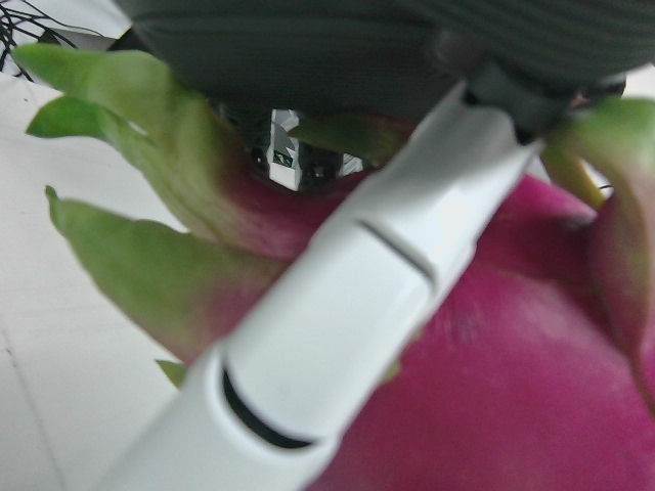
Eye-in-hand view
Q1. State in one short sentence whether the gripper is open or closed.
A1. It isn't clear from this view whether the gripper is open or closed.

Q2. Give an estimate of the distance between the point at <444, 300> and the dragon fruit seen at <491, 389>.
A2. 17 mm.

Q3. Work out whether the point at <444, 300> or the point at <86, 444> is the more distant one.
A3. The point at <86, 444>.

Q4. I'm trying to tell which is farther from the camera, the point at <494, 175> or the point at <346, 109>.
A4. The point at <346, 109>.

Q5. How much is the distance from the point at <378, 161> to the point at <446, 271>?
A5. 41 mm.

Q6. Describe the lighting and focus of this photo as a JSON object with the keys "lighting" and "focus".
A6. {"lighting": "bright pale background, with darker shaded areas near the top", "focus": "soft, with blurry close-up parts"}

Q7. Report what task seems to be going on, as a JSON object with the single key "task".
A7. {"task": "handling or reaching for a dragon fruit"}

